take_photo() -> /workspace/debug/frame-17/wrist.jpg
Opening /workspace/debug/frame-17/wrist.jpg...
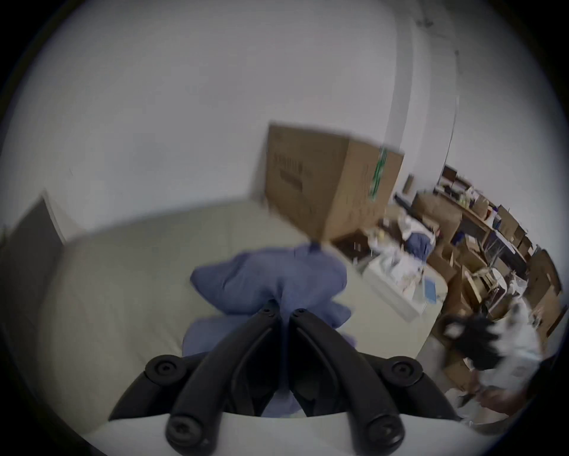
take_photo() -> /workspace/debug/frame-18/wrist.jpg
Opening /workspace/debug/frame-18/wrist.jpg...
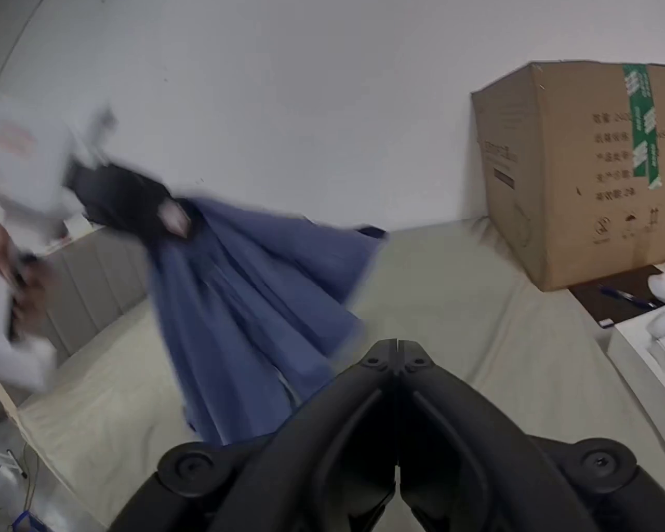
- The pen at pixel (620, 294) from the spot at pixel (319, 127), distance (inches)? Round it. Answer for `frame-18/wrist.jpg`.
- 44 inches
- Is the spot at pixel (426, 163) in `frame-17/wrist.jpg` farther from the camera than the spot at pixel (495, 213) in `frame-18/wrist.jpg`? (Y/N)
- Y
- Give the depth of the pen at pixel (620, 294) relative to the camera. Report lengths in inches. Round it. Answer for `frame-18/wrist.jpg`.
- 16 inches
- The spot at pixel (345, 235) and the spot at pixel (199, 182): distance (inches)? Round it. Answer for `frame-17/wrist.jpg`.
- 34 inches
